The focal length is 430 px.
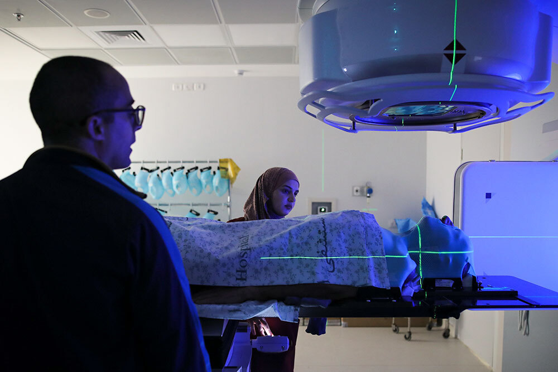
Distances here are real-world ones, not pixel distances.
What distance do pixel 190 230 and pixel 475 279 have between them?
109 cm

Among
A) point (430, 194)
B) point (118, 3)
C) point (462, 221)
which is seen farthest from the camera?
point (430, 194)

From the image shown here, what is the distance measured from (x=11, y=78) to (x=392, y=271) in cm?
461

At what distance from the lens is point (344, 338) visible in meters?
3.85

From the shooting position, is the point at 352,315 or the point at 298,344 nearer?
the point at 352,315

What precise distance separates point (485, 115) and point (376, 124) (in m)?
0.30

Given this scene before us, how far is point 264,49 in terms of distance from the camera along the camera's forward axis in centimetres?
377

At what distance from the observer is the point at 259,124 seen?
4.41 m

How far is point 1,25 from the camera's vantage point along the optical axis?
322 centimetres

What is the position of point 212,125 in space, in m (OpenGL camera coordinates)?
(-0.69, 0.62, -4.41)

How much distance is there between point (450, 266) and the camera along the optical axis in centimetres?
155

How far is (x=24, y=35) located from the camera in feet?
11.3

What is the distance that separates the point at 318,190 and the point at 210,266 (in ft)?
9.65

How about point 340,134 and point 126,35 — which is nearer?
point 126,35

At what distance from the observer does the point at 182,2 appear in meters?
2.83

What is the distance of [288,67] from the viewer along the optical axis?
4.24 m

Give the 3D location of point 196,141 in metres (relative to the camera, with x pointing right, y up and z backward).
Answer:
(-0.85, 0.46, -4.41)

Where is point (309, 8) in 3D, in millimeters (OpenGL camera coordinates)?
(88, 503, -1205)

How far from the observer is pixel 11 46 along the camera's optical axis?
145 inches

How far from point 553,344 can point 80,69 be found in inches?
99.6

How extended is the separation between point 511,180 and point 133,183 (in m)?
3.27

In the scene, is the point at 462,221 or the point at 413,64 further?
the point at 462,221

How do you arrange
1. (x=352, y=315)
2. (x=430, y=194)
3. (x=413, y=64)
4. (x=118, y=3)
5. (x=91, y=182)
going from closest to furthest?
(x=91, y=182)
(x=413, y=64)
(x=352, y=315)
(x=118, y=3)
(x=430, y=194)
